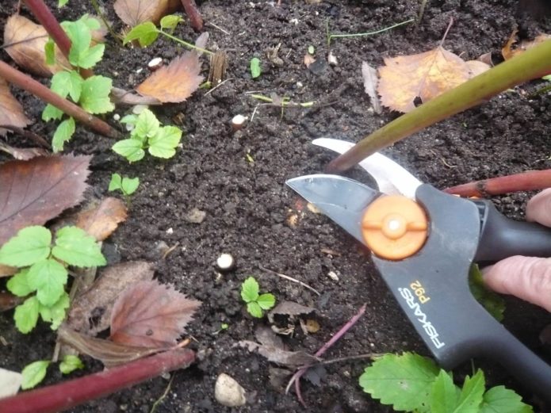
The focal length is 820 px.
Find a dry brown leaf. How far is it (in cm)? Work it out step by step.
Pixel: (420, 78)
Opposite edges: (378, 90), (466, 63)
Size in pixels = sqrt((466 - 378)**2 + (90 - 63)**2) = 92 px
True size ~ 4.6 cm
Distance from the camera = focal length * true size / size in pixels = 820 * 4.6 / 92 = 41.0 cm
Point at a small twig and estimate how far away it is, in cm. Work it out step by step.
Pixel: (322, 351)
Opposite edges: (286, 392), (365, 304)
Size in pixels = sqrt((365 - 286)**2 + (392 - 304)**2) = 118 px
True size ~ 5.2 cm
Distance from the camera = focal length * true size / size in pixels = 820 * 5.2 / 118 = 36.1 cm
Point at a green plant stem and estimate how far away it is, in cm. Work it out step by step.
Pixel: (366, 33)
Opposite edges: (327, 38), (415, 20)
Size in pixels = sqrt((415 - 327)**2 + (38 - 20)**2) = 90 px
True size ~ 4.6 cm
Distance from the camera = focal length * true size / size in pixels = 820 * 4.6 / 90 = 41.9 cm
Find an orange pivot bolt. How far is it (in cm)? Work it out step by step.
Pixel: (394, 227)
Opposite edges: (363, 218), (426, 236)
Size in pixels = sqrt((426 - 363)**2 + (236 - 218)**2) = 66 px
True size ~ 2.8 cm
Distance from the camera = focal length * true size / size in pixels = 820 * 2.8 / 66 = 34.8 cm
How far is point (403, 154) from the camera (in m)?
0.397
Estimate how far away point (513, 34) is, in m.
0.428
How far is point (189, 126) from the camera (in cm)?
40.6
